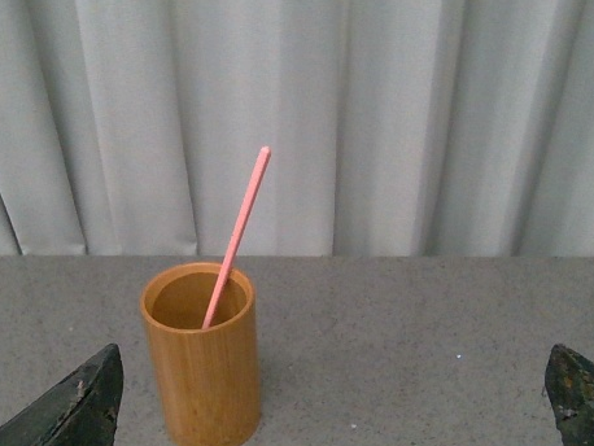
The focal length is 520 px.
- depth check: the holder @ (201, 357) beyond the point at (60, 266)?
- No
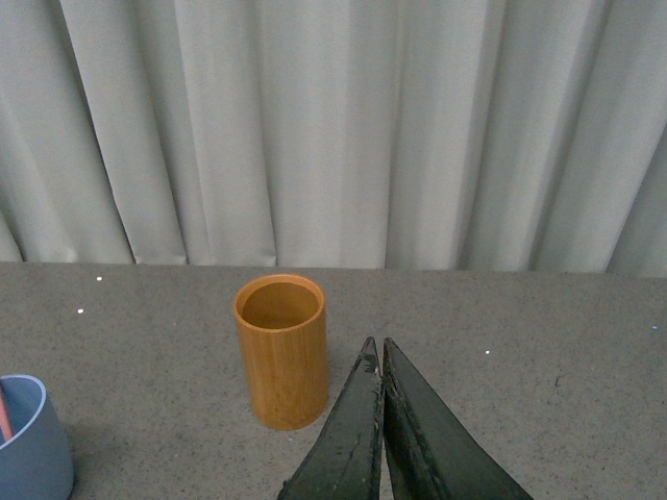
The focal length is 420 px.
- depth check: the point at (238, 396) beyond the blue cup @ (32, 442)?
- Yes
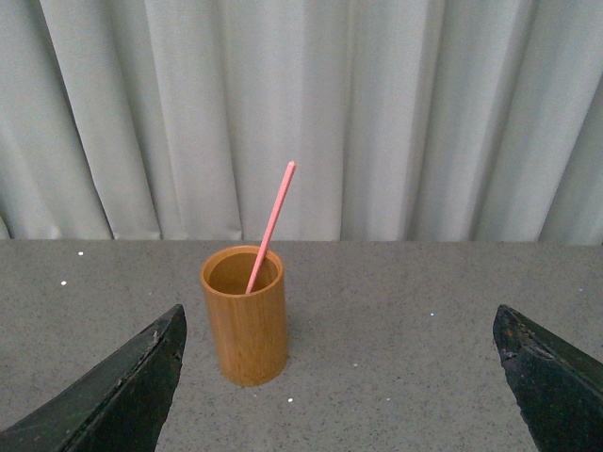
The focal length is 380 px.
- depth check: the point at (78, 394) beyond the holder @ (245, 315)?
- No
